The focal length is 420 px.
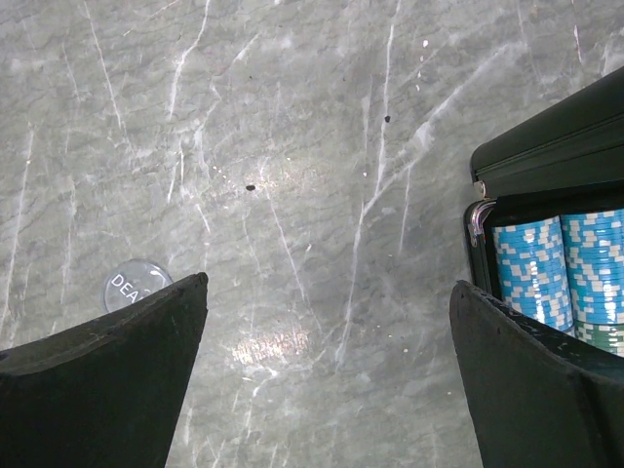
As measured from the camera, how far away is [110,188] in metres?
0.297

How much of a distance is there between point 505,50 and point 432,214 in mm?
119

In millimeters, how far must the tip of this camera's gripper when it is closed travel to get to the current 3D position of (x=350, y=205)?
143

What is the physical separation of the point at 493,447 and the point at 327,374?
203 millimetres

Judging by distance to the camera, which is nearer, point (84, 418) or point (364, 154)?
point (84, 418)

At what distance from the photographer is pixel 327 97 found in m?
0.281

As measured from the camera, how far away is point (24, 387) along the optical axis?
0.068 metres

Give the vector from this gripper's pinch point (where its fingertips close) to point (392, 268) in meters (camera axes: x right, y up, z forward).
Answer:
(0.050, -0.005, 0.138)

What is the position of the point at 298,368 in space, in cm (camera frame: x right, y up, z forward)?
(-0.9, -9.4, 29.7)

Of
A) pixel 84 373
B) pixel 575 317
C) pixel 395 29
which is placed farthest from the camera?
pixel 395 29

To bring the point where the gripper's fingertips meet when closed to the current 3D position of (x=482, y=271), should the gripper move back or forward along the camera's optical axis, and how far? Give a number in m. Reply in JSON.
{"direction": "forward", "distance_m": 0.105}

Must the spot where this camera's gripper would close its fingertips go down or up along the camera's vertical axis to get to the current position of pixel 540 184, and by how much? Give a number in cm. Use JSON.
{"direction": "up", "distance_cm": 3.8}

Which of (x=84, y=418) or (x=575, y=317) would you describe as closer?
(x=84, y=418)

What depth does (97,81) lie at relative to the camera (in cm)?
29.2

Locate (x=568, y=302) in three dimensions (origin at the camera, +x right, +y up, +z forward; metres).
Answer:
(0.154, -0.041, 0.238)

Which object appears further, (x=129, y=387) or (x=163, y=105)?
(x=163, y=105)

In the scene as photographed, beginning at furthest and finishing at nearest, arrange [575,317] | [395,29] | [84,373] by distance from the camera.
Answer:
[395,29]
[575,317]
[84,373]

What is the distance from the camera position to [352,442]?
0.980ft

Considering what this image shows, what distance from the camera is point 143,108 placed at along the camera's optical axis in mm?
291

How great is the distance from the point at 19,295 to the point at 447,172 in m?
0.308

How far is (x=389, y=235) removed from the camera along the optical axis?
0.285 m

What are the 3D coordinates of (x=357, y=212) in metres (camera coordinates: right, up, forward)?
(0.031, 0.015, 0.286)

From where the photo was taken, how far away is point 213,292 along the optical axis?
0.298 metres

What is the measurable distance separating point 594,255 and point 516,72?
0.426ft

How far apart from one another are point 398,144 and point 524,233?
0.099m

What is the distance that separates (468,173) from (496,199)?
0.133 ft

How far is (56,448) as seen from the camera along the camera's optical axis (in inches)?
2.98
